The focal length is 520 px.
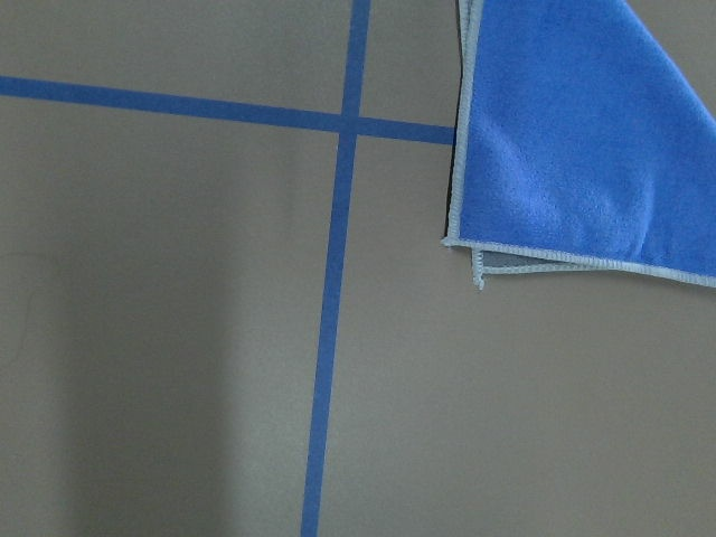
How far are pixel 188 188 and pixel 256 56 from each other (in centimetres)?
8.2

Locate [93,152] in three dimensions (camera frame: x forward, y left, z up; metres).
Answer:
(0.283, 0.146, 0.063)

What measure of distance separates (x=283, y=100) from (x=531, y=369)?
0.710 ft

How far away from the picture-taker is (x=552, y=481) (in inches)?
12.71

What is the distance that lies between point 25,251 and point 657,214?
1.198ft

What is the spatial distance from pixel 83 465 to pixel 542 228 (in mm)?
299

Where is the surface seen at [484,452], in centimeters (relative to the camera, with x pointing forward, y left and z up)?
(31.8, -7.7, -11.4)

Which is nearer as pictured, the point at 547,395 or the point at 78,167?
the point at 78,167

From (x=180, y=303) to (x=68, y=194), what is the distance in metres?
0.085

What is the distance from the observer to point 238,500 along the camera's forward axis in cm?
30.8

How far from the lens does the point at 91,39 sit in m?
0.278

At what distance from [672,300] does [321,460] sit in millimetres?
237

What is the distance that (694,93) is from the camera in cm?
30.3

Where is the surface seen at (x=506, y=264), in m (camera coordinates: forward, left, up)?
(0.307, -0.087, 0.001)

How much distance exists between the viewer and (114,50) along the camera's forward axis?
10.99 inches

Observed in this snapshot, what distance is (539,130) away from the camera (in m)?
0.302

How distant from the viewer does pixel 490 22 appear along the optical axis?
29.1 cm

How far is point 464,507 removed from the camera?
320mm

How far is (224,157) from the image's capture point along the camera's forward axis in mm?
289

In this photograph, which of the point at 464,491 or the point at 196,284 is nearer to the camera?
the point at 196,284
